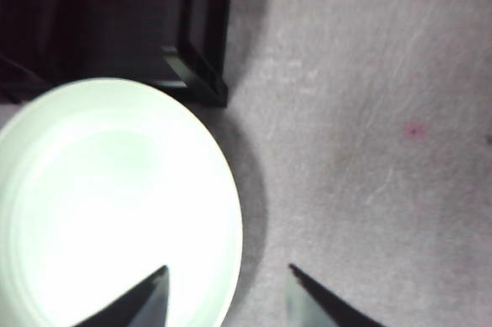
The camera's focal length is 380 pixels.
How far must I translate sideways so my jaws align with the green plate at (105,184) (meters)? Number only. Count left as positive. 0.085
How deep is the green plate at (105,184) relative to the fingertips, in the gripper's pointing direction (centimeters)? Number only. 13.6
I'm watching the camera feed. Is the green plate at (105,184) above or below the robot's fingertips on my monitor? above
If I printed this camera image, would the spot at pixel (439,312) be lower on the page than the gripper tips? yes
